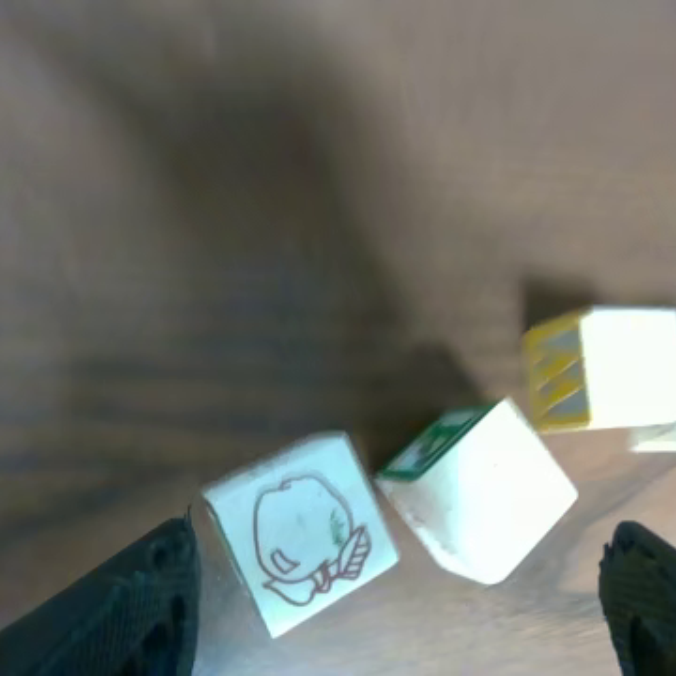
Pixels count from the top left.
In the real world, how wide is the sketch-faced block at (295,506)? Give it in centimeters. Roughly 3.0 centimeters.
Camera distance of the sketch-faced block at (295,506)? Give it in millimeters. 122 millimeters or so.
